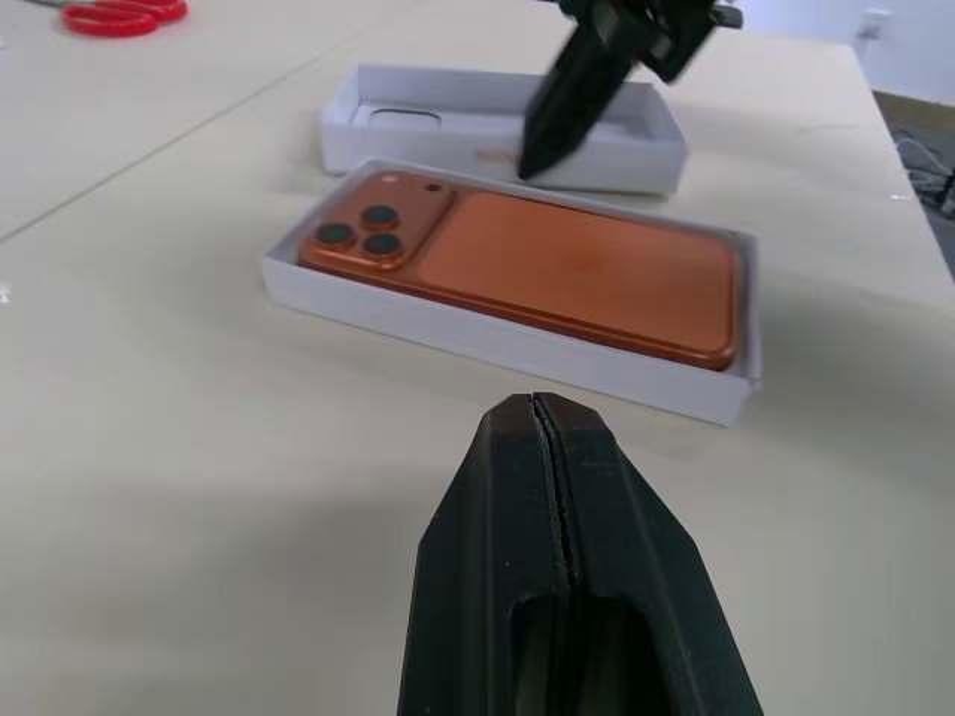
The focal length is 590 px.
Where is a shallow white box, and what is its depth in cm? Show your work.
Location: (493, 345)
Endpoints: (301, 221), (759, 335)
Size in pixels = sqrt((759 - 301)^2 + (335 - 221)^2) = 472 px
Physical size: about 17.5 cm
Depth = focal length * physical size / size in pixels = 590 * 17.5 / 472 = 21.9 cm
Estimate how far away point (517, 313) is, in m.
0.199
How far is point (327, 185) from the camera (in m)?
0.297
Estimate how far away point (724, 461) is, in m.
0.186
